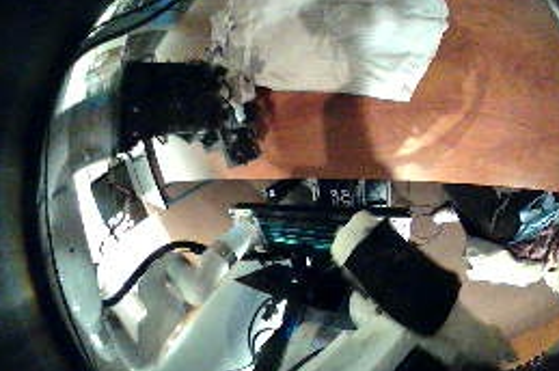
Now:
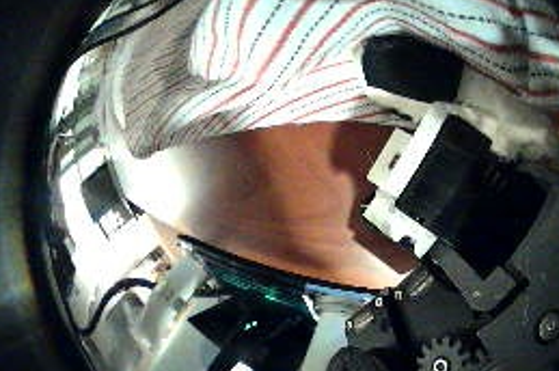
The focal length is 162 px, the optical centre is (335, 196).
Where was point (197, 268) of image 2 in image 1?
[251, 231]
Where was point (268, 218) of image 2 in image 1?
[368, 146]
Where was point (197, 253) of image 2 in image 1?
[255, 216]
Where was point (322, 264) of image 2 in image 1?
[387, 166]
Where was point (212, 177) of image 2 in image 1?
[341, 130]
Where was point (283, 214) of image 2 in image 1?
[375, 143]
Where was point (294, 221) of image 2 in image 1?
[379, 145]
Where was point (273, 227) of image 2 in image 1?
[368, 150]
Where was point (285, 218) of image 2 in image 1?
[376, 144]
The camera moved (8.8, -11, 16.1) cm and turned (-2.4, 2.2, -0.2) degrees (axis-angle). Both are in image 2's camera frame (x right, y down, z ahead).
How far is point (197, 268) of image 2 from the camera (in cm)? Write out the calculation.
Same point in image 1: (251, 231)
Lens distortion: too large to triangulate
Depth ≈ 34.8 cm
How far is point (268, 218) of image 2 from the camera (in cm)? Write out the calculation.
Same point in image 1: (368, 146)
Lens distortion: small
Without the rotation = (368, 146) rotated by (2.4, -2.2, 0.2) degrees = (362, 139)
Parallax in x = 362 - 268 = 94 px
Pixels from centre = 362 - 335 = 27 px
Depth = (focal length × move right - pixels from centre × move ahead) / parallax = (162 × 8.8 - 27 × 16.1) / 94 = (1425.6 - 434.7) / 94 = 990.9 / 94 = 10.5 cm
